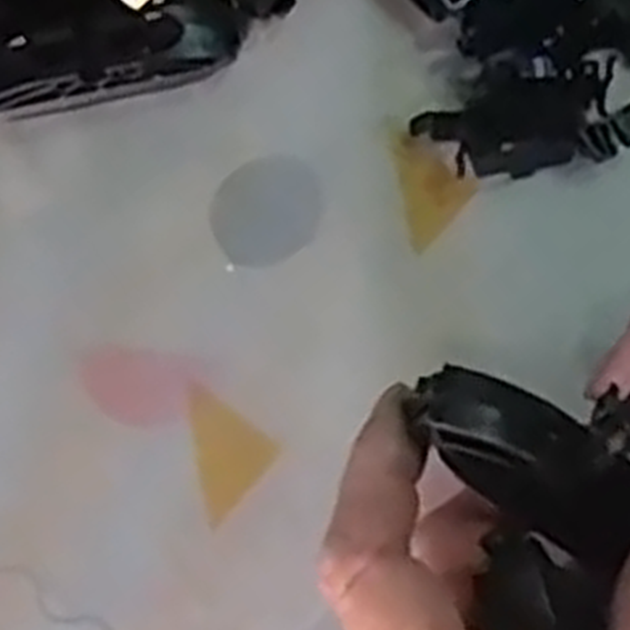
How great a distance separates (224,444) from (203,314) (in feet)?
0.115

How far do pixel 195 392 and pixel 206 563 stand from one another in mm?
43

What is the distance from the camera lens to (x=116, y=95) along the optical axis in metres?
0.350

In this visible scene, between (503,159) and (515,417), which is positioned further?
(503,159)

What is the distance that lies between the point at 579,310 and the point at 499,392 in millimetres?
67

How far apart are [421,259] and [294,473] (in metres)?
0.065

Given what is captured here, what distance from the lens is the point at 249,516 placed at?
12.59 inches

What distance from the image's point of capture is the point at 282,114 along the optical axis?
346mm

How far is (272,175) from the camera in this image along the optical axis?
34.3 cm

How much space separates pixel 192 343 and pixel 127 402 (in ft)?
0.073

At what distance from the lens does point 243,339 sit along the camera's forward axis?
331 millimetres

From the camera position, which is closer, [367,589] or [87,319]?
[367,589]

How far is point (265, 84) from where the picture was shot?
349 millimetres

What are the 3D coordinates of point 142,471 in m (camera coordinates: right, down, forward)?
(-0.044, 0.039, 0.325)

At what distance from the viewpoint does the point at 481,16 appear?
34.9cm

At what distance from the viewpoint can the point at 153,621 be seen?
0.315 meters

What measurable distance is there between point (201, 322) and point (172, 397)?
21mm

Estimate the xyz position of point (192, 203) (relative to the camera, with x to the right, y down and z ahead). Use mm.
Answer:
(-33, -30, 344)

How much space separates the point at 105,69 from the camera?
34.3cm

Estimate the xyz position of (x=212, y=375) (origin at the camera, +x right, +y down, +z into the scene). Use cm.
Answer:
(-2.6, 1.5, 32.9)
